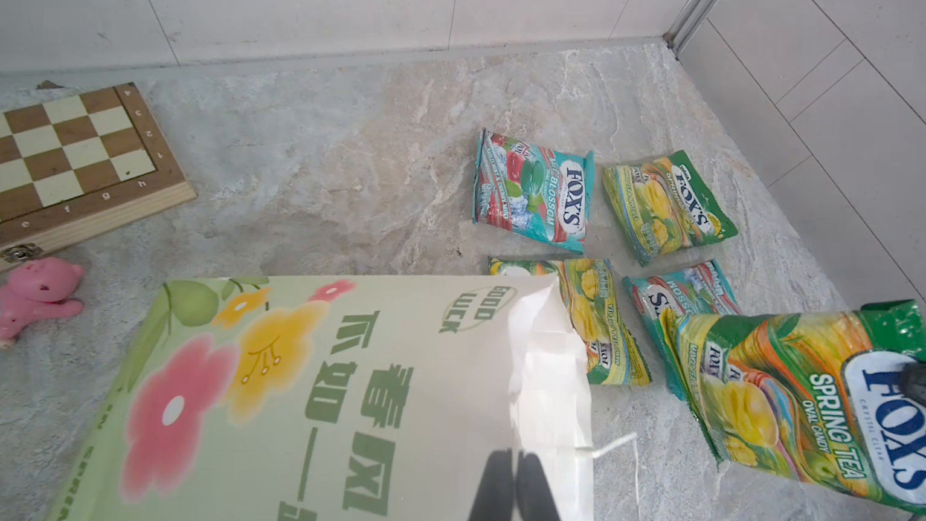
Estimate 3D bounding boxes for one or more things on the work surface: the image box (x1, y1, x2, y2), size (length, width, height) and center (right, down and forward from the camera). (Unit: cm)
1. blue candy bag: [473, 129, 595, 254], [14.9, 11.8, 2.4], [8.8, -8.1, 48.4] cm

